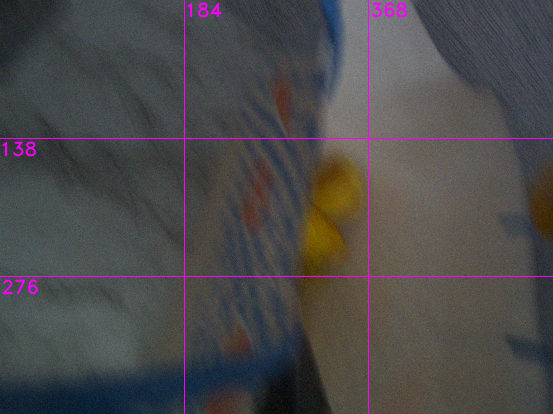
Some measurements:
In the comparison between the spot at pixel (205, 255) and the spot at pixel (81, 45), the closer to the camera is the spot at pixel (205, 255).
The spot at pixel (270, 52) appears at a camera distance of forty-five centimetres.
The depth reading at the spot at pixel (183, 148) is thirty-three centimetres.
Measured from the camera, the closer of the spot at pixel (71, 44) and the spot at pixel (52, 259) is the spot at pixel (52, 259).
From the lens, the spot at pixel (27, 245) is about twenty-four centimetres away.
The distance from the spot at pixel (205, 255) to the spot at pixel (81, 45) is thirty centimetres.
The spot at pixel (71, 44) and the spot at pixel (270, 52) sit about thirty centimetres from each other.
